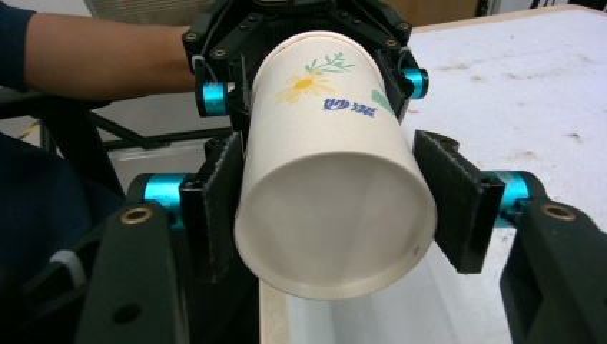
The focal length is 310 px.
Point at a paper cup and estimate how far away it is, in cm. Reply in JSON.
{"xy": [335, 214], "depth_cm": 7.5}
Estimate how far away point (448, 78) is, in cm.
37.2
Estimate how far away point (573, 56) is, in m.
0.378
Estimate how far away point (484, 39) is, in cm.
45.1
